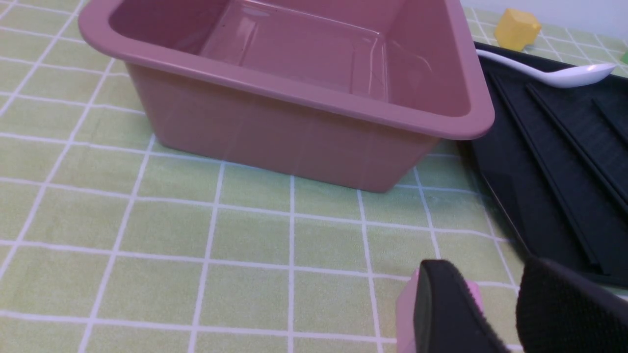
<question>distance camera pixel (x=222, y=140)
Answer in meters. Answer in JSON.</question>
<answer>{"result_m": 0.275}</answer>
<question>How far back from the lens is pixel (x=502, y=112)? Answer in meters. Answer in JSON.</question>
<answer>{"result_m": 0.423}</answer>
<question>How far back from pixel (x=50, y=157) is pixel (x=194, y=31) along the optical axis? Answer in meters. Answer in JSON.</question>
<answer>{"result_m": 0.097}</answer>
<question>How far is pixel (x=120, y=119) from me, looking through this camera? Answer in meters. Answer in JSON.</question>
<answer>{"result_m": 0.303}</answer>
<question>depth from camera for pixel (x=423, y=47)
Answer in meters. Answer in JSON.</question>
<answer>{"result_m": 0.366}</answer>
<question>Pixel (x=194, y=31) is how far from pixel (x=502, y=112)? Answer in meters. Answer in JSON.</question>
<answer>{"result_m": 0.289}</answer>
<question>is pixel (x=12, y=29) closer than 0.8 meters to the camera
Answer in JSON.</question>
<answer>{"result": true}</answer>
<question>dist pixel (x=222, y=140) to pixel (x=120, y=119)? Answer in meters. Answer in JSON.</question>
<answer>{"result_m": 0.082}</answer>
